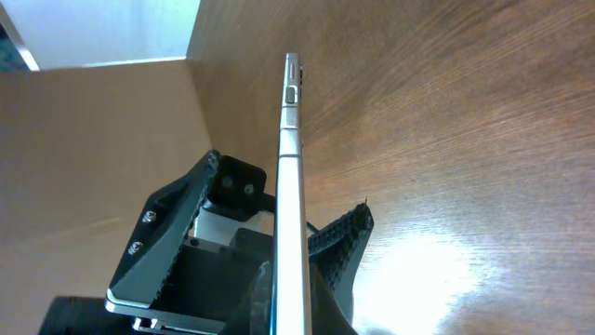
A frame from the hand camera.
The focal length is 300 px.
Prompt: Is the surface at column 376, row 298 farther from the camera than the surface at column 27, row 224? Write 1 for yes and 0 for no.
Response: 0

Prompt: If I'm looking through this camera, how far away is the surface at column 448, row 95? (Unit: meters)
Response: Approx. 0.259 m.

Prompt: Estimate how far from the lens the surface at column 348, row 89 is. (Unit: meters)
Response: Approx. 0.361 m.

Prompt: What's the spatial distance between the surface at column 348, row 89 and the surface at column 27, row 224? (Unit: meters)
Response: Approx. 0.775 m.

Prompt: Camera-to-surface at column 545, row 44 range? (Unit: meters)
Response: Approx. 0.196 m.

Prompt: depth of the surface at column 55, row 52 relative to the surface at column 247, row 201, how much more
(Unit: meters)
Response: Approx. 0.476 m.

Prompt: In three-dimensional space, how far apart are the surface at column 55, row 52 and the surface at column 545, row 44? (Unit: meters)
Response: Approx. 0.914 m.

